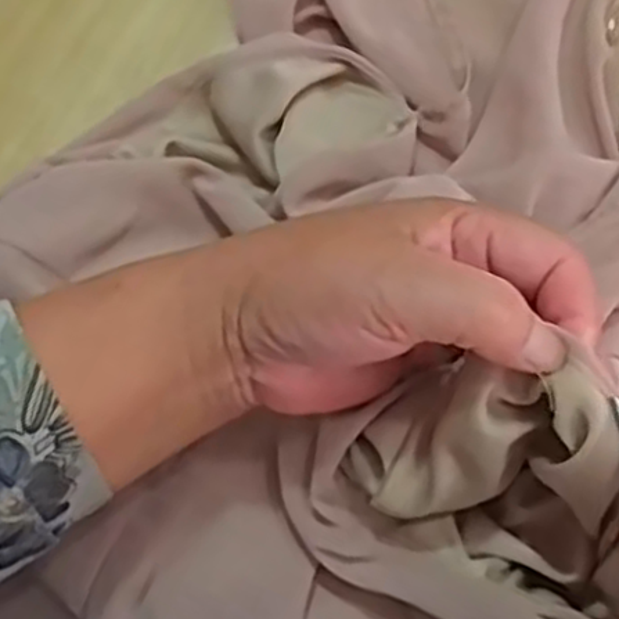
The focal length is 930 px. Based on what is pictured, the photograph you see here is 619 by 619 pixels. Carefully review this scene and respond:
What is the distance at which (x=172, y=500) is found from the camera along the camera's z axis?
1.172 feet

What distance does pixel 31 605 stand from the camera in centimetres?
38.9

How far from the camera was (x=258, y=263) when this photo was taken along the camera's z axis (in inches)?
10.54

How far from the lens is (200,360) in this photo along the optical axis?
0.28m

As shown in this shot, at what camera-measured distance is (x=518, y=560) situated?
1.046 feet

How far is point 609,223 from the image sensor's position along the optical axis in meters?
0.35

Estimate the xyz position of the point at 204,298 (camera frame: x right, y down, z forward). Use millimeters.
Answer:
(-31, -4, 275)

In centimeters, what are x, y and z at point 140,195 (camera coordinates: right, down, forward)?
(-7.3, -5.0, 39.8)

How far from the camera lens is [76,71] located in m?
0.44

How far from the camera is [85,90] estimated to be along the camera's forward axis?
0.44m

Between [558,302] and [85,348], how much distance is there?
0.14 metres

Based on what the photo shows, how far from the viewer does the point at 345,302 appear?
253 millimetres

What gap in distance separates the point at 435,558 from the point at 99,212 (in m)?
0.20

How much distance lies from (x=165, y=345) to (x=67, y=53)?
228 millimetres

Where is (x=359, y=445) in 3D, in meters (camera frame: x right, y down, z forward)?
(0.017, 0.044, 0.316)

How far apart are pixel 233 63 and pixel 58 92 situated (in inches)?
3.60

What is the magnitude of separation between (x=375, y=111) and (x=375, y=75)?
18mm

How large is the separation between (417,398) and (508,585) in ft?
0.22
